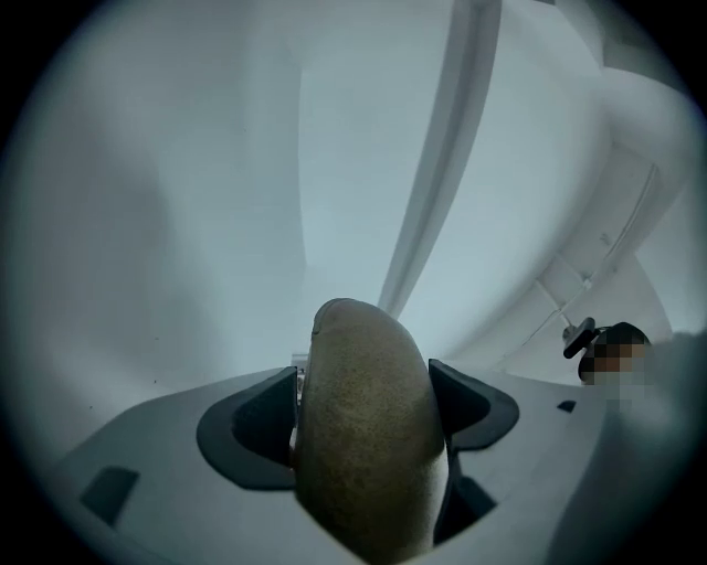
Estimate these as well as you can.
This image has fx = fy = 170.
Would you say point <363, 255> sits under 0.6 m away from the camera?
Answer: no
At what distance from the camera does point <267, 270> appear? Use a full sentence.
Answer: The distance from the camera to point <267, 270> is 0.470 m.
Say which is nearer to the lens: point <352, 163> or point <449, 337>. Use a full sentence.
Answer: When point <352, 163> and point <449, 337> are compared by distance to the camera, the closer is point <352, 163>.
